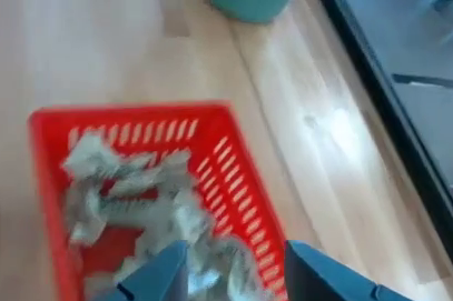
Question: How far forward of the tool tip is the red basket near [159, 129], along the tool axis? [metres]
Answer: 0.117

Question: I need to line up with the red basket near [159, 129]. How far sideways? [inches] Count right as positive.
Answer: -1.6

